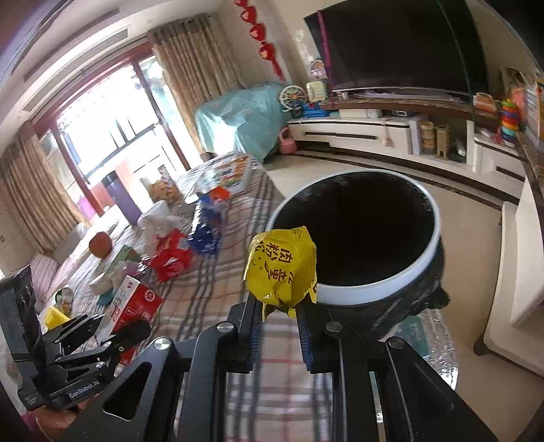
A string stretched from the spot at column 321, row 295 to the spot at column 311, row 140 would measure 69 inches.
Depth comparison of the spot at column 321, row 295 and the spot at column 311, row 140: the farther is the spot at column 311, row 140.
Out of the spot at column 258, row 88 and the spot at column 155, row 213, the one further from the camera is the spot at column 258, row 88.
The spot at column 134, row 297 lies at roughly 6 inches from the camera.
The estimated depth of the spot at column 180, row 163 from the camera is 99 inches.
